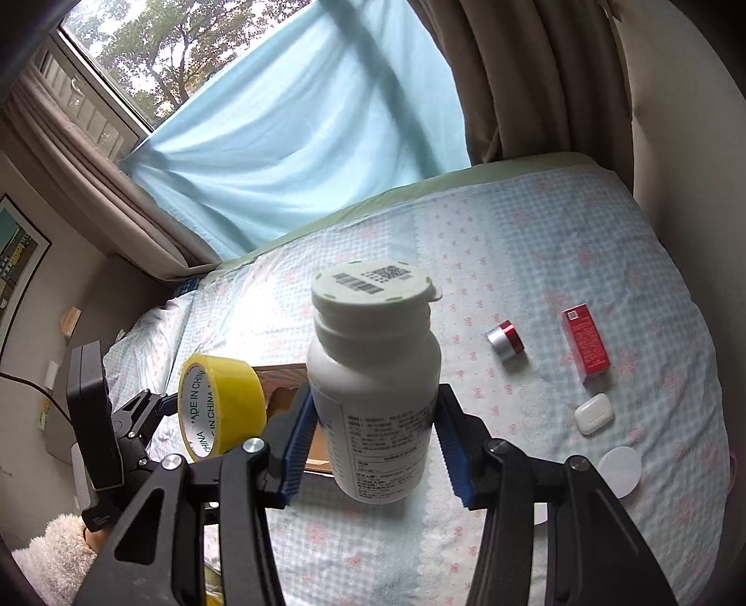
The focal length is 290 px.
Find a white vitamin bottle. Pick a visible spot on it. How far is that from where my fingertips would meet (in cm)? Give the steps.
Where the fingertips would meet: at (375, 396), depth ≈ 12.9 cm
White vitamin bottle: at (373, 387), depth ≈ 8.4 cm
Ahead = object depth − fingertip depth = 8.4 − 12.9 = -4.5 cm
Right of the fingertips ≈ -0.1 cm
Down from the fingertips ≈ -1.5 cm
Distance = √(ahead² + right² + down²) = √((-4.5)² + (-0.1)² + (-1.5)²) = 4.7 cm
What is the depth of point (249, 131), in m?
0.732
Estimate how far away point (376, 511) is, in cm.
36.5
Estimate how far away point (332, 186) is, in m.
0.910
